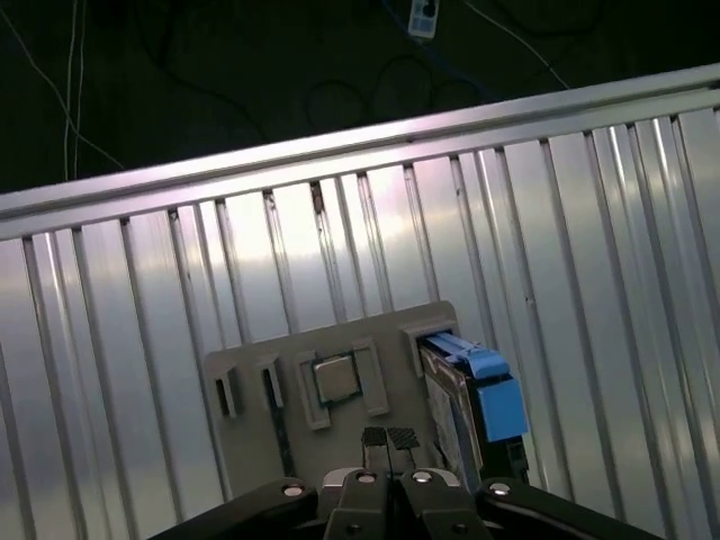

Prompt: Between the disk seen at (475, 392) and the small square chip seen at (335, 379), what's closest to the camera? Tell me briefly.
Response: The disk sits closer.

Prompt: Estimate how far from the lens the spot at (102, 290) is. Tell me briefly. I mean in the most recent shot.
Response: The depth is 0.363 m.

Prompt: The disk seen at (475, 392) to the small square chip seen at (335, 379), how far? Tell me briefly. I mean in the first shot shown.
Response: About 0.157 m, straight-line.

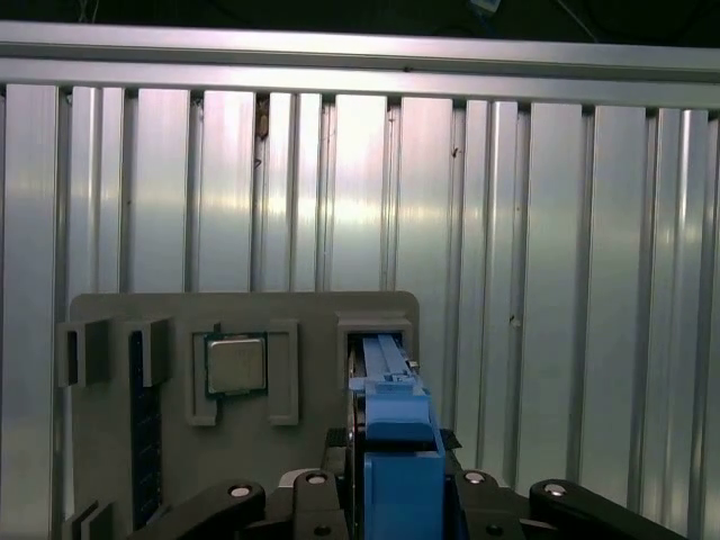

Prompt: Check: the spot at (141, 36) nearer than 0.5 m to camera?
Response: yes

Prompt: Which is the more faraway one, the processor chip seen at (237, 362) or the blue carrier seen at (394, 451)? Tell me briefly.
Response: The processor chip is the farther one.

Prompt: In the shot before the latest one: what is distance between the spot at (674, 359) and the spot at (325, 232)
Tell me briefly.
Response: About 0.320 m apart.

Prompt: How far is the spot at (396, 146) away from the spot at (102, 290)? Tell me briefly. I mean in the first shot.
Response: Best guess: 0.271 m.

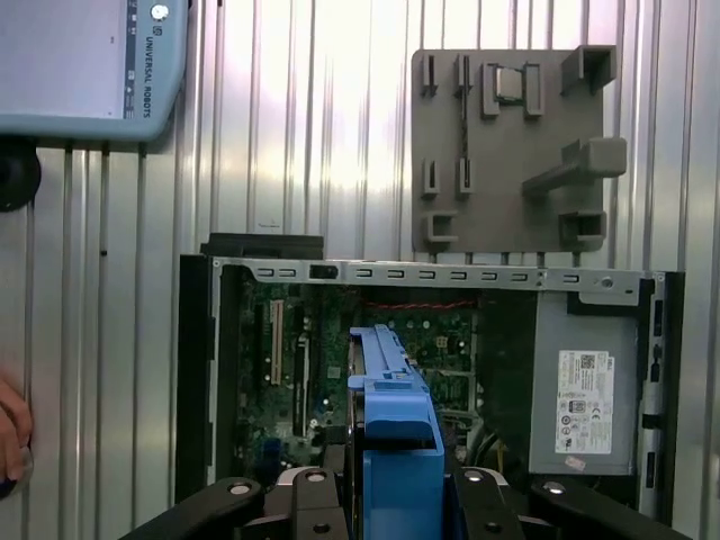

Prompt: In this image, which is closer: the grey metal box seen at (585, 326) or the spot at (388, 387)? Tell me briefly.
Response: The spot at (388, 387) is in front.

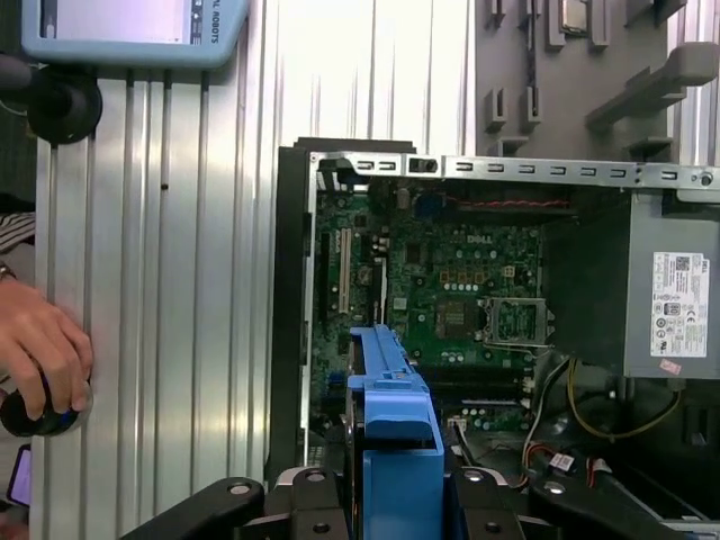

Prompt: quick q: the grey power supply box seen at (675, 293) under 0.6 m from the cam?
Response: yes

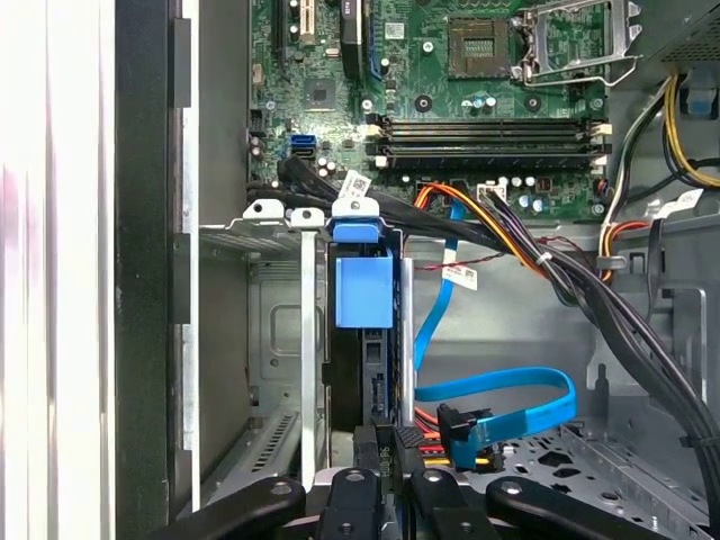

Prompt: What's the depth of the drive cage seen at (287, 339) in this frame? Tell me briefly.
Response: Maybe 0.322 m.

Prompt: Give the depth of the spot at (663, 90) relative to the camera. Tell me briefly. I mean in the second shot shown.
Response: About 0.270 m.

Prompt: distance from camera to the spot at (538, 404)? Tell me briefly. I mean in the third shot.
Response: 0.332 m from the camera.

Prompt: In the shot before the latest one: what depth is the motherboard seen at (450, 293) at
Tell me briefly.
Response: The depth is 0.467 m.

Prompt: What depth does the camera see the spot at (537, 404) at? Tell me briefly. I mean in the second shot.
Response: Looks like 0.275 m.

